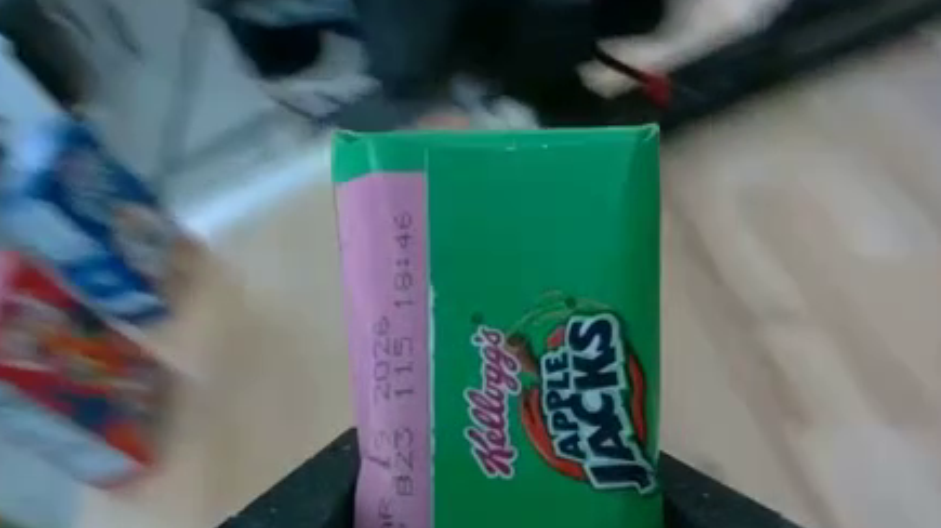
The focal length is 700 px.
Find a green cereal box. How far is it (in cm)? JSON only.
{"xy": [496, 221], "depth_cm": 8.1}
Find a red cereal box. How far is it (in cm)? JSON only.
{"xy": [16, 351], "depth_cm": 33.2}
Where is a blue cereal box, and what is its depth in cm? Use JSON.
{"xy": [83, 213], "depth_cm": 41.9}
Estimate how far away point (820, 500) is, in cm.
36.9
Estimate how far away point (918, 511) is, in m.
0.35
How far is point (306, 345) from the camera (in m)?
0.40
